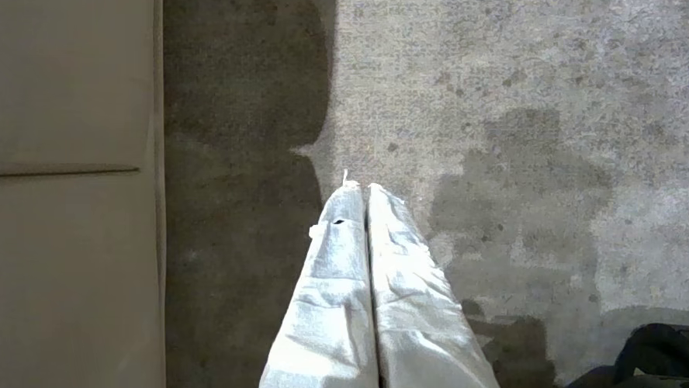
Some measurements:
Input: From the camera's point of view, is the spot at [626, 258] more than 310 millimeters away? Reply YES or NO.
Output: YES
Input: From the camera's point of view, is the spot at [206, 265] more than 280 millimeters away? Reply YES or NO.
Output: YES
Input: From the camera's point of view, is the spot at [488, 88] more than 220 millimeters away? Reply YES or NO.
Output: YES
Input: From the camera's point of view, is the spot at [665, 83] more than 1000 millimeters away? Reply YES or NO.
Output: NO
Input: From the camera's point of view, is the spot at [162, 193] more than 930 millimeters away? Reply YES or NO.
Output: NO
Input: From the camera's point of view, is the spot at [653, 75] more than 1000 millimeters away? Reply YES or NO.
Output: NO
